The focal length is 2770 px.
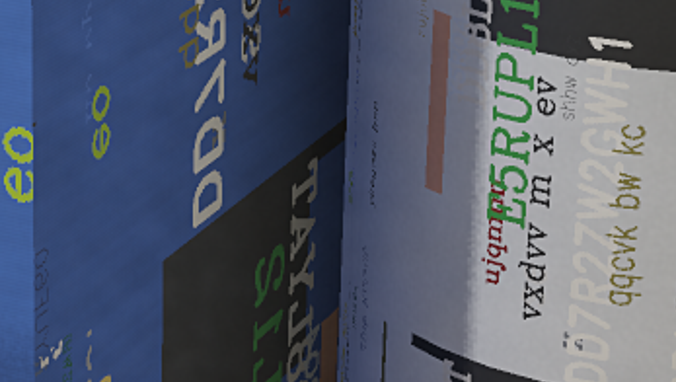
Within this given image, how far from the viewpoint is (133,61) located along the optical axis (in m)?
0.275

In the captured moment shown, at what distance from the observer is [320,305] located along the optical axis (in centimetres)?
33.5

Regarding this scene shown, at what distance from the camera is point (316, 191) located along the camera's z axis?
32.7cm

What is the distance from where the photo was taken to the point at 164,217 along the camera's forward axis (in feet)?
0.946

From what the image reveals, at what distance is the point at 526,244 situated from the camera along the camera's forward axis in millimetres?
290

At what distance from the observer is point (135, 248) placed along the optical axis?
0.283 metres

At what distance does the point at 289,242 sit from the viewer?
0.322 meters

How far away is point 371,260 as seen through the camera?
1.017 ft

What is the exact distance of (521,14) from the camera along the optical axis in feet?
0.925
